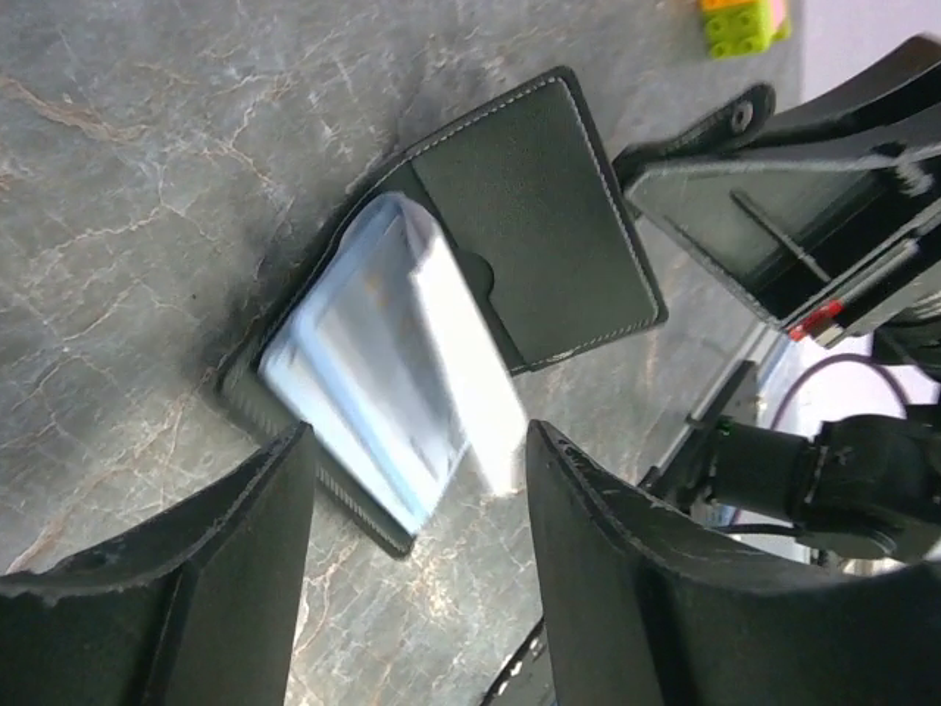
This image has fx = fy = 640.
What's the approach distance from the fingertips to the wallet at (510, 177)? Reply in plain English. Ignoring sideways offset, the wallet at (510, 177) is ahead of the fingertips along the gripper's axis by 0.094 m.
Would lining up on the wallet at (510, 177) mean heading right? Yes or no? yes
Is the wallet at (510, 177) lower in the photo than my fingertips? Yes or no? No.
